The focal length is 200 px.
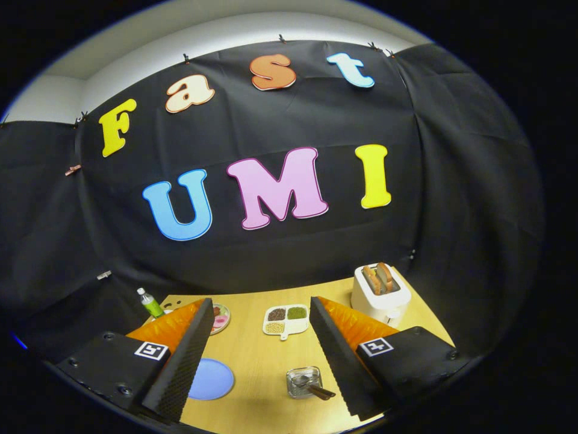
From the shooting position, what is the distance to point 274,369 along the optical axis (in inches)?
14.96

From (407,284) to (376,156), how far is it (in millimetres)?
621

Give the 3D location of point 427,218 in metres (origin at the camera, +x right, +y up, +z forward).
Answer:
(0.722, 0.001, 0.840)

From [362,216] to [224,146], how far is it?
0.668 meters

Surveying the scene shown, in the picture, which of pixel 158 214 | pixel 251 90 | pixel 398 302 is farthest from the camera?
pixel 158 214

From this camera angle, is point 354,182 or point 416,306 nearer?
point 416,306

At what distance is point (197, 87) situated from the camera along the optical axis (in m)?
0.655

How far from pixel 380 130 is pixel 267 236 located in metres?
0.751

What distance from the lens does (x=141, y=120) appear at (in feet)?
2.150

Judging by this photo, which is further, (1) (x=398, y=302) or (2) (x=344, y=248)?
(2) (x=344, y=248)

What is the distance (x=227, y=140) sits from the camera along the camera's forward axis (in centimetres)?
71.9

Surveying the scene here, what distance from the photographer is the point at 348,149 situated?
2.480ft

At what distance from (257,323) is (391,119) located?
1149 millimetres

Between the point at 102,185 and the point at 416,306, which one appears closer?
the point at 416,306

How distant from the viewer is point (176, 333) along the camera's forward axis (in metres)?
0.078

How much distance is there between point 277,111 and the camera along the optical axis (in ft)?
2.314

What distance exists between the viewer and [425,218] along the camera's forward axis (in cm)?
85.0

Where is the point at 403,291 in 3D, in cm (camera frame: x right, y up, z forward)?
(32.3, -22.4, 43.8)

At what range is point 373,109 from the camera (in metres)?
0.721

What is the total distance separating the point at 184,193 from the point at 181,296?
0.625 m

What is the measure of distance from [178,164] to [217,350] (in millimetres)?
842

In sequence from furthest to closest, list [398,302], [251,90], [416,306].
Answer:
[251,90]
[416,306]
[398,302]

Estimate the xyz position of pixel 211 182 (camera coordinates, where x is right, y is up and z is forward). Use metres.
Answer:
(-0.310, 0.162, 0.748)
